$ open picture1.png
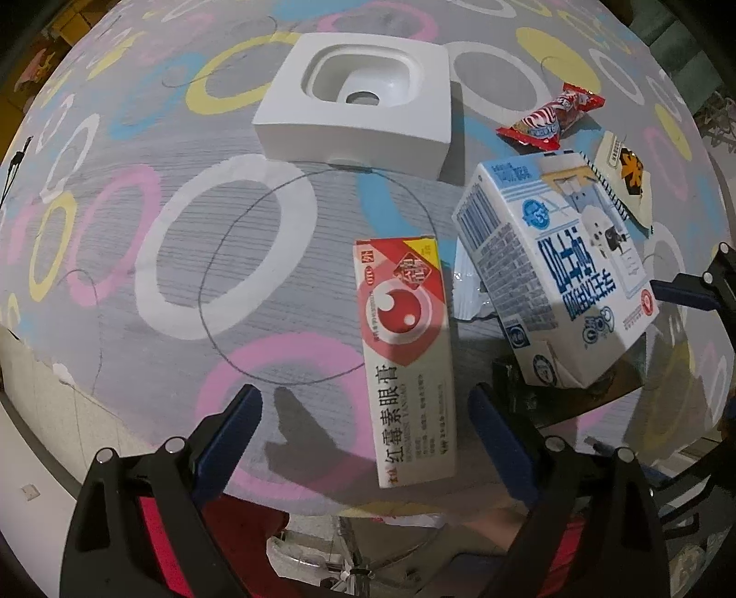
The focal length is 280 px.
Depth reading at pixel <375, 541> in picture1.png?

The estimated depth of pixel <375, 541> in picture1.png from the camera is 54.8 centimetres.

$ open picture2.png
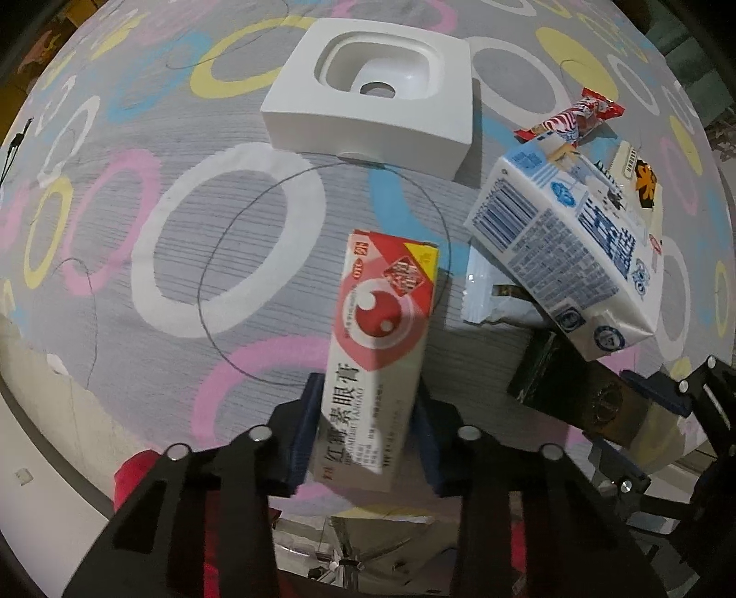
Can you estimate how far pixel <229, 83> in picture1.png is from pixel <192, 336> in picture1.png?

The real-world distance between pixel <192, 336> in picture1.png and pixel <229, 83> in picture1.png is approximately 23.8 centimetres.

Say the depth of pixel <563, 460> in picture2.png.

The z-distance from the camera to pixel <563, 460> in picture2.png is 5.7 centimetres.

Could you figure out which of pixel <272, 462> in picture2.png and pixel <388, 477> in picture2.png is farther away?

Of the pair pixel <272, 462> in picture2.png and pixel <388, 477> in picture2.png, the one farther out is pixel <388, 477> in picture2.png.

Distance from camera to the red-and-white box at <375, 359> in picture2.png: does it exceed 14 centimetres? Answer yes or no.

No

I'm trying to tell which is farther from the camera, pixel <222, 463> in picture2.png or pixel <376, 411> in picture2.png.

Of pixel <222, 463> in picture2.png and pixel <376, 411> in picture2.png, the more remote from the camera is pixel <376, 411> in picture2.png.

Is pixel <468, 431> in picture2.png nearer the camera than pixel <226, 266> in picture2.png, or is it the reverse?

Between pixel <468, 431> in picture2.png and pixel <226, 266> in picture2.png, the one closer to the camera is pixel <468, 431> in picture2.png.

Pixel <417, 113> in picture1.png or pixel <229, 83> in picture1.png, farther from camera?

Seen from the camera, of pixel <417, 113> in picture1.png and pixel <229, 83> in picture1.png the further one is pixel <229, 83> in picture1.png.

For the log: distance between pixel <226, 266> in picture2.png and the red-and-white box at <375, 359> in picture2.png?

In the real scene, pixel <226, 266> in picture2.png and the red-and-white box at <375, 359> in picture2.png are separated by 10.4 centimetres, point to point.

